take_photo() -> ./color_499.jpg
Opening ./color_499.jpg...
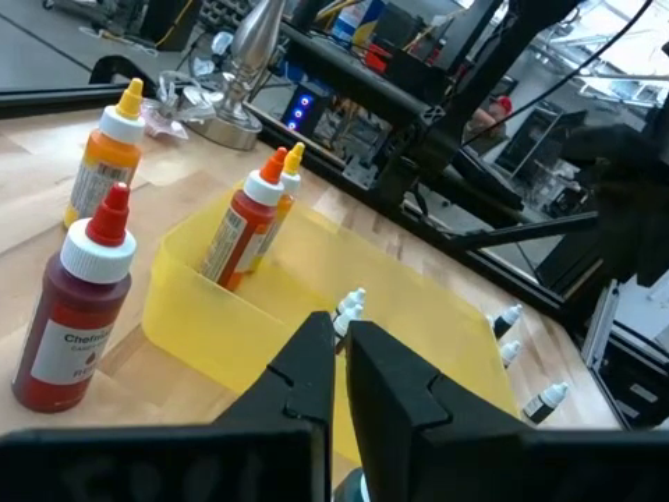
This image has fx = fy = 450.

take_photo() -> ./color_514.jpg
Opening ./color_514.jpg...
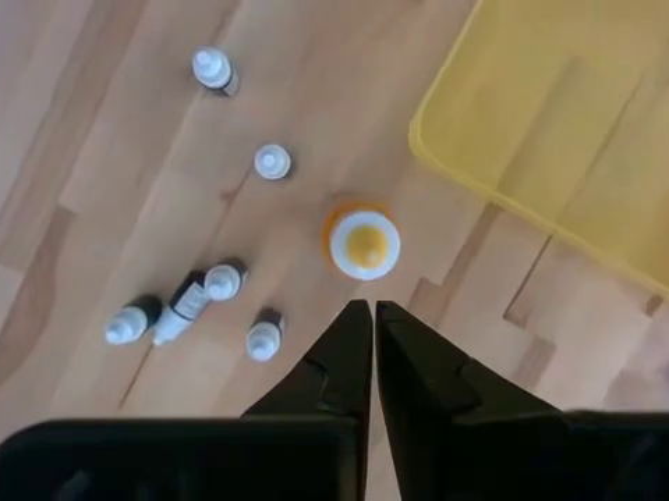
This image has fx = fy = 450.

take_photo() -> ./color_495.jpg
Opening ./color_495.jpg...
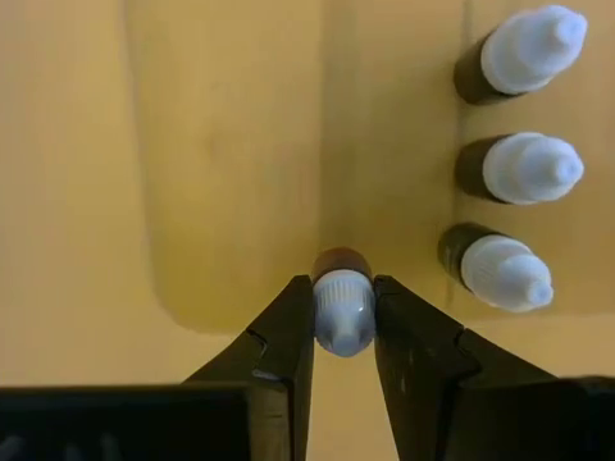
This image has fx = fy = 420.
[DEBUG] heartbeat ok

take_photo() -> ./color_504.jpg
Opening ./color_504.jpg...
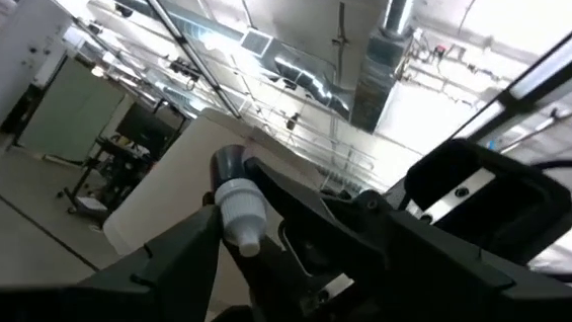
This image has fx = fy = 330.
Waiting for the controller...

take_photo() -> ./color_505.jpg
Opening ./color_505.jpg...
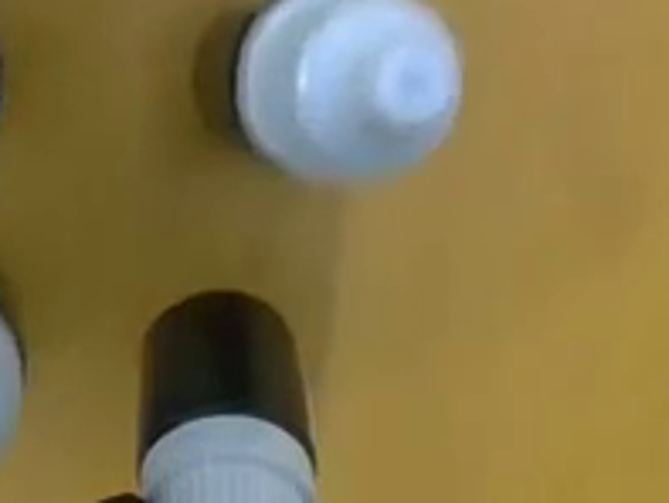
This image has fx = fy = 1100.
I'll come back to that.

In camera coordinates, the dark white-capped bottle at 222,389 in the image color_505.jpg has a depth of one hundred eleven millimetres.
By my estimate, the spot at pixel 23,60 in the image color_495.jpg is one hundred thirty-six millimetres from the camera.
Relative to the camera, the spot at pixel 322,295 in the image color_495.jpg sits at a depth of one hundred one millimetres.
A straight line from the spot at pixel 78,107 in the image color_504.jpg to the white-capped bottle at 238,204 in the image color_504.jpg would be five thousand two hundred twenty-four millimetres long.
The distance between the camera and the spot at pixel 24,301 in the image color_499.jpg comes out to two hundred sixty-one millimetres.
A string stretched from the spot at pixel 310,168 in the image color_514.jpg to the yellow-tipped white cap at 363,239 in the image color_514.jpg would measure one hundred six millimetres.
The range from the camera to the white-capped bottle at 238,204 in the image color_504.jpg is one hundred six millimetres.
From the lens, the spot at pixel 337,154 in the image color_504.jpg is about five thousand six hundred fifty-eight millimetres away.
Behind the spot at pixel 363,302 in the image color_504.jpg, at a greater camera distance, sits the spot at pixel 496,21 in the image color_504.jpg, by two thousand one hundred fifty-one millimetres.
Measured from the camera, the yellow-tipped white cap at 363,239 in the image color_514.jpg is one hundred seventy millimetres away.
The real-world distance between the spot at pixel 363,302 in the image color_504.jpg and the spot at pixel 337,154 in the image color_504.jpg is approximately five thousand five hundred seventy-six millimetres.
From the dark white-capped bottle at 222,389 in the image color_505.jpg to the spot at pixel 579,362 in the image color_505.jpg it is fifty-seven millimetres.
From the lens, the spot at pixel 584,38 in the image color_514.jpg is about two hundred fifty-eight millimetres away.
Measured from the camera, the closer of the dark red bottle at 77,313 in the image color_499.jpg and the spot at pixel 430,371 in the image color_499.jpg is the spot at pixel 430,371 in the image color_499.jpg.
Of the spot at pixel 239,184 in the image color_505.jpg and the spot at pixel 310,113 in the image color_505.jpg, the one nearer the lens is the spot at pixel 310,113 in the image color_505.jpg.
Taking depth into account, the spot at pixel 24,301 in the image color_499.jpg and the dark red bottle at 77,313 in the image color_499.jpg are one hundred ten millimetres apart.
